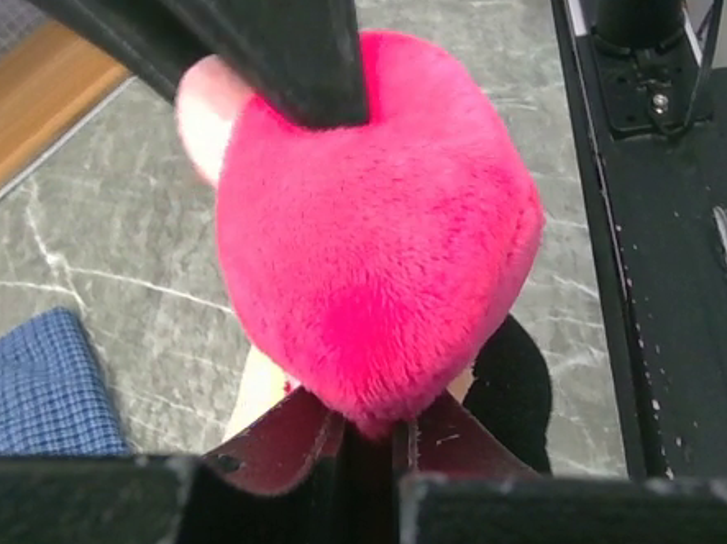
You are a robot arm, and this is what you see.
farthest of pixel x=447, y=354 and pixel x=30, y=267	Pixel x=30, y=267
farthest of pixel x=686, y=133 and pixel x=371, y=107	Pixel x=686, y=133
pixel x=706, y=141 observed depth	42.0 centimetres
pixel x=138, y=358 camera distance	47.2 centimetres
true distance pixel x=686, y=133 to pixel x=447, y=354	41.0 centimetres
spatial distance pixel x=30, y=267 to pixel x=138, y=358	16.1 centimetres
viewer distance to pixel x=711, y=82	44.4 centimetres
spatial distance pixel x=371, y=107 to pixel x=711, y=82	42.9 centimetres
